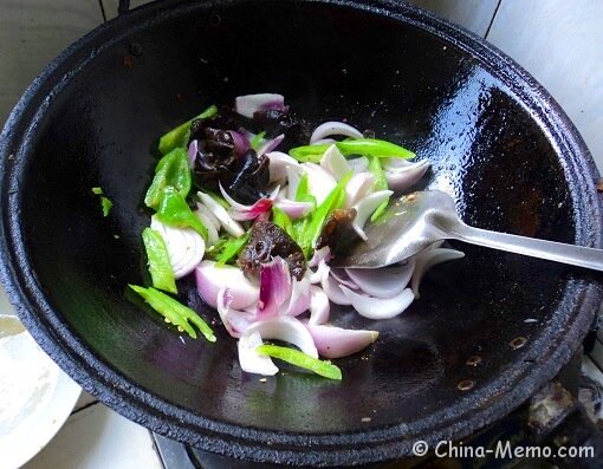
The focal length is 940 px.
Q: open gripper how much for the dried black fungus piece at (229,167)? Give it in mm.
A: Approx. 34 mm.
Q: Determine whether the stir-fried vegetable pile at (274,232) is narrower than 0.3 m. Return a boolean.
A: True
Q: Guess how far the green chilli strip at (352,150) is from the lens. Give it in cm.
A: Approx. 61.0 cm.
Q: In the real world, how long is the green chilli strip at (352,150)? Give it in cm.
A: Approx. 7.9 cm.
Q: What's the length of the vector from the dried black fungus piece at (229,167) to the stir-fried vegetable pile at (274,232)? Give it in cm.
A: Approx. 5.9 cm.
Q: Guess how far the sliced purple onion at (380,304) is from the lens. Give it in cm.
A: Approx. 55.6 cm.
